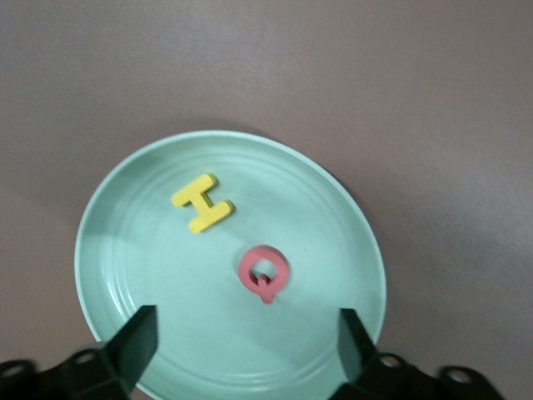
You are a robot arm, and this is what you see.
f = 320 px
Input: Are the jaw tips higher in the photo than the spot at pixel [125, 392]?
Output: Yes.
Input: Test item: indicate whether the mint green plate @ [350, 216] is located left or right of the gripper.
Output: Right.
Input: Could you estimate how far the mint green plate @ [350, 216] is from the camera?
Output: About 0.190 meters.
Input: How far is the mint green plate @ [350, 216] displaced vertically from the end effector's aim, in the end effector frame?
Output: Up by 0.052 meters.
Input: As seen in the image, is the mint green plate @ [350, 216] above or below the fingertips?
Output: Above.
